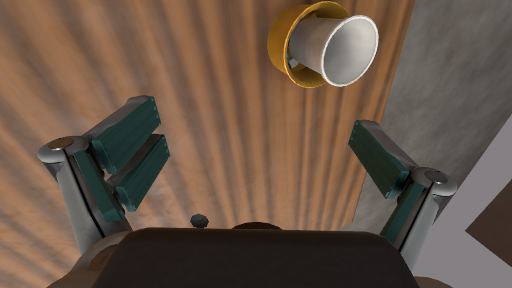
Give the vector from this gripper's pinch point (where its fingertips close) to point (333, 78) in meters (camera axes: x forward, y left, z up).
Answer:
(0.128, -0.097, 0.074)

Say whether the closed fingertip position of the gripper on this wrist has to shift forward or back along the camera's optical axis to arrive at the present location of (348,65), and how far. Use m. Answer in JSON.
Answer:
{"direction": "forward", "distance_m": 0.139}

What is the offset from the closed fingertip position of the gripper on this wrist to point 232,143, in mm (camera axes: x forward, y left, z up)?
(254, 45, -8)

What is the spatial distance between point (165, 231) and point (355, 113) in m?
0.49

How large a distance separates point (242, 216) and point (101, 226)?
0.49 metres

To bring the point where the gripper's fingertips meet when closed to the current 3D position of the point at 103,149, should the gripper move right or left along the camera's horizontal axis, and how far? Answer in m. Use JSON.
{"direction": "left", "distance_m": 0.062}

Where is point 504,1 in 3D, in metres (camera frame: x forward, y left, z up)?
(1.548, -1.869, 1.072)

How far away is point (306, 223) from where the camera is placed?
64.7cm

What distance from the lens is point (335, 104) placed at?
41.8cm

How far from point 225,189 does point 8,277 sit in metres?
0.43

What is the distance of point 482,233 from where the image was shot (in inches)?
198.62

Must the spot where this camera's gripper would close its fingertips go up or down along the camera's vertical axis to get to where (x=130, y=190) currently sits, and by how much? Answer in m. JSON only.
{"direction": "down", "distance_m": 0.031}

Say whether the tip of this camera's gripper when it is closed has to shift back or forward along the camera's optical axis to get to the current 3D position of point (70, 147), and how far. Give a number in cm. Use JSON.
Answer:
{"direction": "back", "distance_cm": 5.7}

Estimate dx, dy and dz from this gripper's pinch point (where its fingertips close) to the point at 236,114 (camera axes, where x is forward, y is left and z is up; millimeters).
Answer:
(224, 34, 42)

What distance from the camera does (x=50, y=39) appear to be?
0.23m

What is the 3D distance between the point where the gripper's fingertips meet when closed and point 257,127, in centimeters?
25.4

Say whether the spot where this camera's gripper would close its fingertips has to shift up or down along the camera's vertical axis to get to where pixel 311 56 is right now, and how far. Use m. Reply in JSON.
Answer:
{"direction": "up", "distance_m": 0.100}

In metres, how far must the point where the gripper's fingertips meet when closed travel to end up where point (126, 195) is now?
0.08

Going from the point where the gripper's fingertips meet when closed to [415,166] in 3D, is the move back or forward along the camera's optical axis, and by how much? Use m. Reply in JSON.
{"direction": "back", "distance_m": 0.041}

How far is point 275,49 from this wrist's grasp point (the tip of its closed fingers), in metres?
0.20
